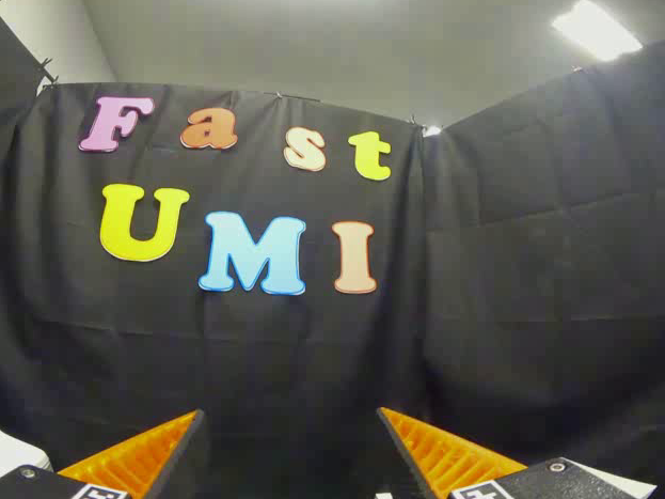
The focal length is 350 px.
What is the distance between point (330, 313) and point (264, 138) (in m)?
0.88

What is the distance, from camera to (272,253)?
1198 millimetres

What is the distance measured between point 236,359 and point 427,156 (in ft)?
4.26

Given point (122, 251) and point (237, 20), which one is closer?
point (122, 251)

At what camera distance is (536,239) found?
92.2cm

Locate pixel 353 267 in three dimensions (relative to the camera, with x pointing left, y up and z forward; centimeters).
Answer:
(-7.9, -7.5, 127.3)

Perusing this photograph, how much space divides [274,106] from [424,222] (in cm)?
93.0

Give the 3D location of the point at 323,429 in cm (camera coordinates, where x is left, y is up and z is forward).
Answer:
(1.6, -69.3, 104.1)

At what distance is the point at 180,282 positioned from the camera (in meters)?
1.06

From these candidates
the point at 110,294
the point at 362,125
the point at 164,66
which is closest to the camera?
the point at 110,294

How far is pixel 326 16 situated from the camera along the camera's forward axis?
7.414 feet

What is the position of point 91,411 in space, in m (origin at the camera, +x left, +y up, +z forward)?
(0.762, -0.592, 0.807)

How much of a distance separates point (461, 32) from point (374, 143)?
5.910ft

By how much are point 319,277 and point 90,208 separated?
2.951ft

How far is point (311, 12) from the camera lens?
2.23 metres

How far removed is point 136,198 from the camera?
113.2 centimetres

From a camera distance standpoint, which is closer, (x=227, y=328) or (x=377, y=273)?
(x=227, y=328)

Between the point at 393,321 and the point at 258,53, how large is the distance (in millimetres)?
2891

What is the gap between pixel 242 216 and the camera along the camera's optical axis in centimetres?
122.8

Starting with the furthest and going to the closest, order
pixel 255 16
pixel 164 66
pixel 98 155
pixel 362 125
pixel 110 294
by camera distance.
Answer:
pixel 164 66, pixel 255 16, pixel 362 125, pixel 98 155, pixel 110 294

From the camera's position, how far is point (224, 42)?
2566mm

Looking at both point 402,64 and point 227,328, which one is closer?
point 227,328

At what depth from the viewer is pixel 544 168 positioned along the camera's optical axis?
38.80 inches
